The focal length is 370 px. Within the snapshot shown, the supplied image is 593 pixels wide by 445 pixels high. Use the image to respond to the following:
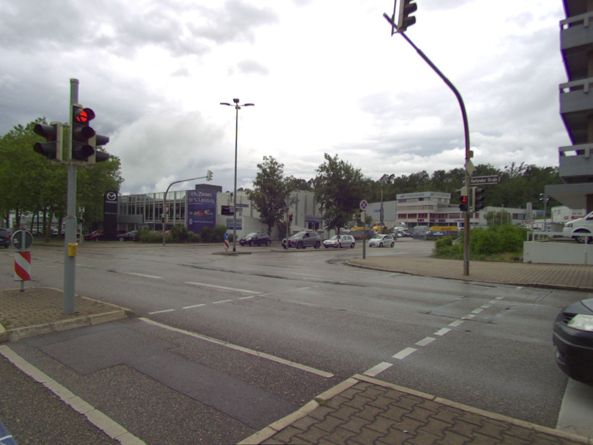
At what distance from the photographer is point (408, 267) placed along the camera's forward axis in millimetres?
15785

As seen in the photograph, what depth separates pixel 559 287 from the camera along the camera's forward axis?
35.3ft

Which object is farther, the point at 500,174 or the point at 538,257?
the point at 538,257

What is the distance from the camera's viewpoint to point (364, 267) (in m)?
17.2

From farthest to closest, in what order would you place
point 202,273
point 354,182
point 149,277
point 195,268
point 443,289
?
point 354,182 → point 195,268 → point 202,273 → point 149,277 → point 443,289

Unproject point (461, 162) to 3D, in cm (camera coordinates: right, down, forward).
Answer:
(595, -211, 1389)

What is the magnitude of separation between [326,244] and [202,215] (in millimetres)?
17227

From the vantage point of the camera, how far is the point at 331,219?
195ft

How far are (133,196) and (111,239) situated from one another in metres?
15.4

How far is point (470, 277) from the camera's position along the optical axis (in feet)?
42.7

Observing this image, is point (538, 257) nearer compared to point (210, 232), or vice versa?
point (538, 257)

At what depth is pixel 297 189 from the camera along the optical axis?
161ft

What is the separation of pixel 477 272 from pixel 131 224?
5745 centimetres

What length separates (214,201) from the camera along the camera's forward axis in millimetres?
47907

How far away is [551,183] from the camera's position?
23.8 m

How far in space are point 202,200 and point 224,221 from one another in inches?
208

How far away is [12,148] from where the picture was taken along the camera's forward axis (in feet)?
116

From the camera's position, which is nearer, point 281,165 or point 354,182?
point 281,165

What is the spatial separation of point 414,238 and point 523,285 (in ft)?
202

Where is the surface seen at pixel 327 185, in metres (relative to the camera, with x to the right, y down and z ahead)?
(4.82, -5.77, 60.01)

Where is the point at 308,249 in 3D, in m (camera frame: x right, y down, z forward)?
(0.93, 2.18, 30.98)

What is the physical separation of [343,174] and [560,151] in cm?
3690

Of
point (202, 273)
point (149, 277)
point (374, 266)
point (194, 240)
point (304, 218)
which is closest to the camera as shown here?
point (149, 277)
